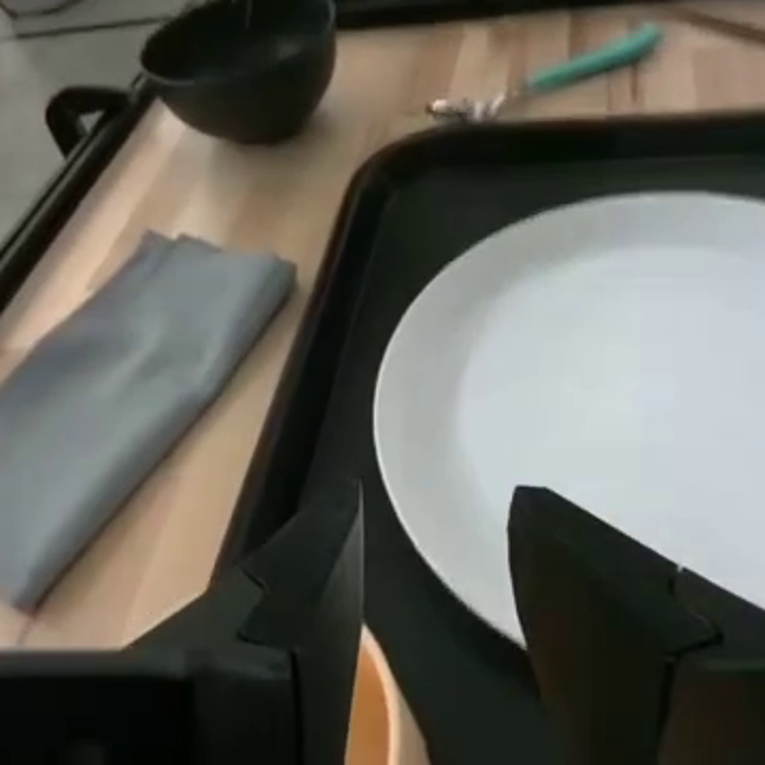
Q1. To move the grey napkin at (15, 496) to the centre of the picture, should it be slid left or right? Return JSON.
A1. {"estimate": "right"}

Q2. A hand reaching in from which edge of the photo is less likely to knock the white plate at (681, 358), left or right? Return JSON.
A2. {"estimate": "left"}

Q3. Would the grey napkin at (15, 496) appear on the right or left if this photo were shown mirrored? Return JSON.
A3. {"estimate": "right"}

